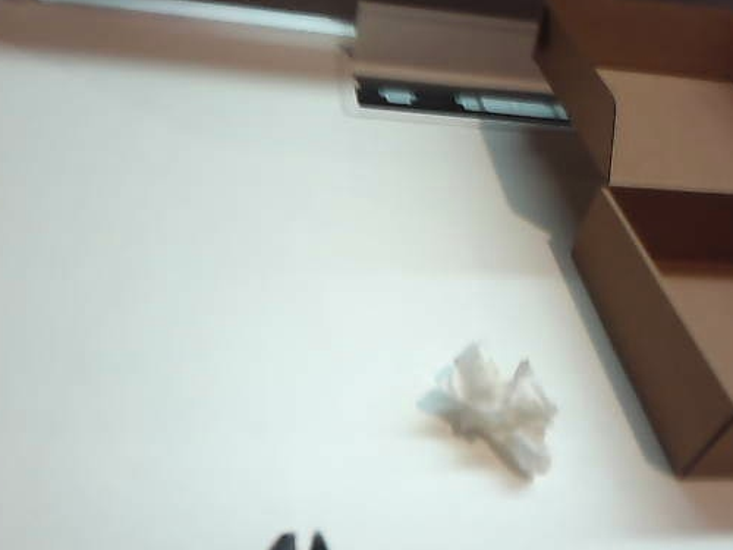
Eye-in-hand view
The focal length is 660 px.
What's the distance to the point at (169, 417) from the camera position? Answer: 33.5 centimeters
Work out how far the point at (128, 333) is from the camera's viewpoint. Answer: 37.1 centimeters
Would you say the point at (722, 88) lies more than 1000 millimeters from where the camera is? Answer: No
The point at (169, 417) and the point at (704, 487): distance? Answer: 28.3 centimeters
